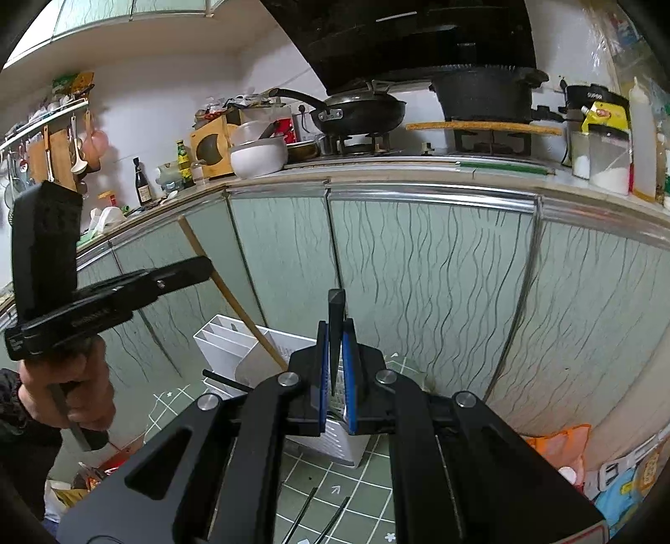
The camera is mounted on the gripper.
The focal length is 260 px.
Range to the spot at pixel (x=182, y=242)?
about 74.4 centimetres

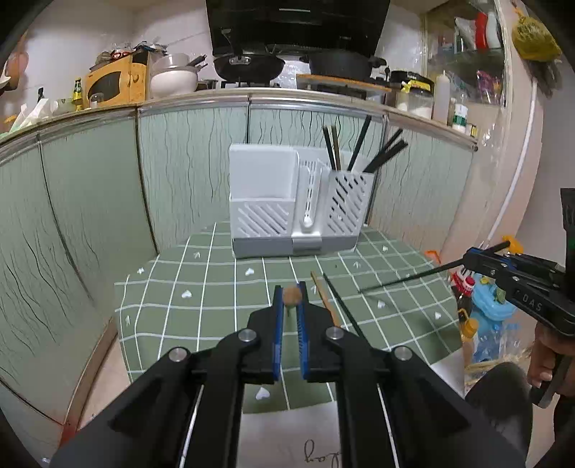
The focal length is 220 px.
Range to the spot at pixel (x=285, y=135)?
about 66.1 centimetres

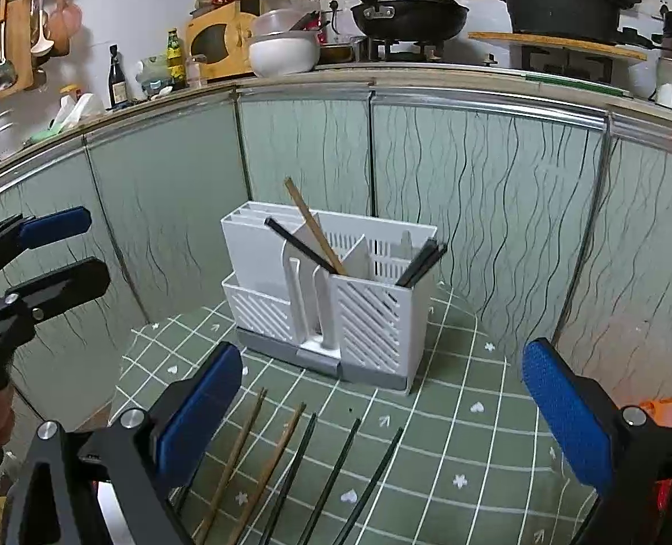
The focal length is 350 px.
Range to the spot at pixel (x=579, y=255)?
about 50.6 centimetres

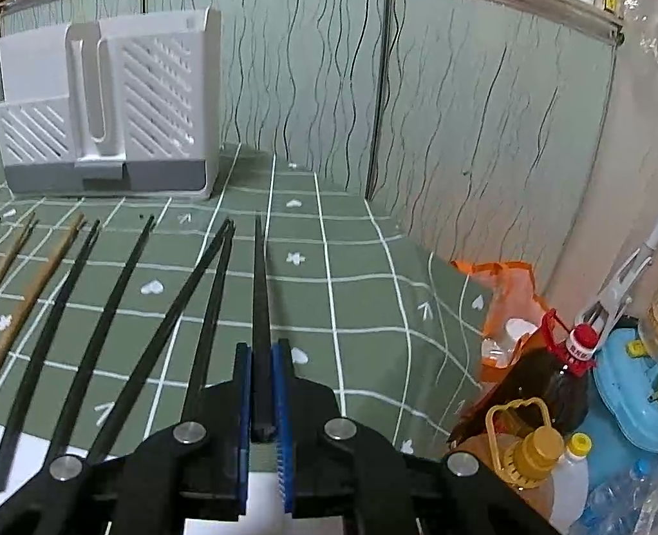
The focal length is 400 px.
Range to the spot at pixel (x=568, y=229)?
about 70.5 centimetres

